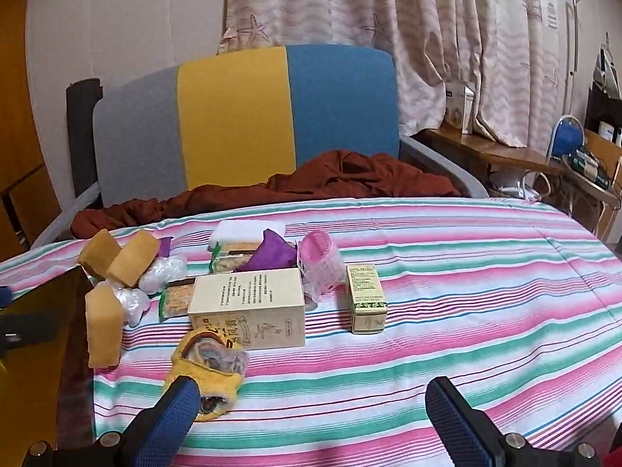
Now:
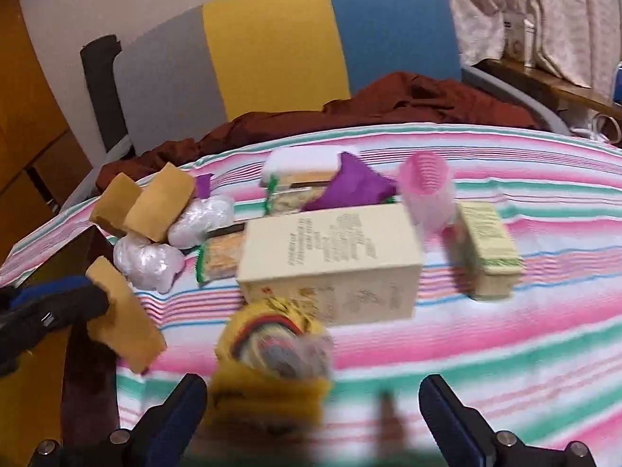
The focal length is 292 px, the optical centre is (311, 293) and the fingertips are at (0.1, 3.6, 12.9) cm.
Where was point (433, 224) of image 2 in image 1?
[326, 282]
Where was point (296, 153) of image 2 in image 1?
[236, 226]
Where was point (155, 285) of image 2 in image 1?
[128, 319]
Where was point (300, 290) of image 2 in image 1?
[226, 321]
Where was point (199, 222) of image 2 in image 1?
[162, 274]
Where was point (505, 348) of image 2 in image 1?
[373, 365]
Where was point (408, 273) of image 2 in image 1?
[296, 312]
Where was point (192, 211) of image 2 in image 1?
[157, 265]
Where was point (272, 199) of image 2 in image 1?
[215, 261]
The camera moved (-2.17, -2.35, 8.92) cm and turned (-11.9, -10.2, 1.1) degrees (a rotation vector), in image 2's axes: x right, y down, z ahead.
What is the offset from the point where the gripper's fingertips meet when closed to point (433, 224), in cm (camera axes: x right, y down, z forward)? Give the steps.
Match in image 1: (326, 282)
Lens distortion: too large to triangulate
Estimated depth ≈ 19.3 cm
Right of the camera ≈ 8.7 cm
Down from the camera ≈ -4.9 cm
From the fingertips = (right, down, depth) − fingertips = (8.7, -4.9, 19.3) − (0.1, 3.6, 12.9) = (8.6, -8.5, 6.4) cm
Between the fingers? no
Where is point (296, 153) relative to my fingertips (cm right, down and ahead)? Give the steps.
Match in image 1: (236, 226)
Lens distortion: too large to triangulate
Estimated depth ≈ 28.4 cm
Right of the camera ≈ -1.6 cm
Down from the camera ≈ -14.8 cm
From the fingertips = (right, down, depth) − fingertips = (-1.6, -14.8, 28.4) − (0.1, 3.6, 12.9) = (-1.7, -18.4, 15.5) cm
Between the fingers? no
